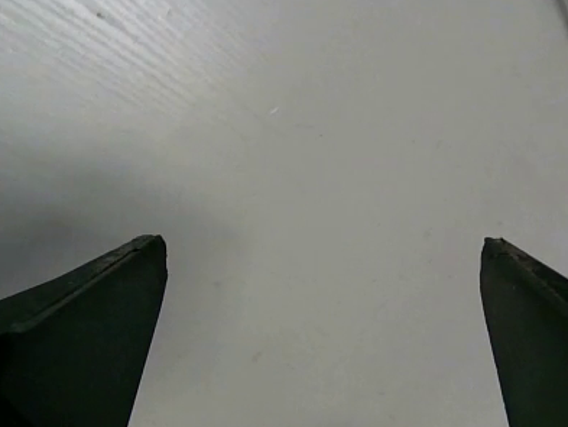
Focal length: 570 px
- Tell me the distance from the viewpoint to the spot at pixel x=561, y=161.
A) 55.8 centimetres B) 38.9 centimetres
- B
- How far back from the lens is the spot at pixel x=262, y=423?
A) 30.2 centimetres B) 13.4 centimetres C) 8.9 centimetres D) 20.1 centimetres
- A
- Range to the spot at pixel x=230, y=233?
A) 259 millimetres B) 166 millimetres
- A
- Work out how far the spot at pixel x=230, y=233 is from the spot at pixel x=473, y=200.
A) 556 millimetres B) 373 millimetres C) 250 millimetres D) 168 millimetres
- D
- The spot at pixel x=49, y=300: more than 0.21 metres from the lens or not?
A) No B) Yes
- A
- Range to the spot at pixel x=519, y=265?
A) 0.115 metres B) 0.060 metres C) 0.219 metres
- A
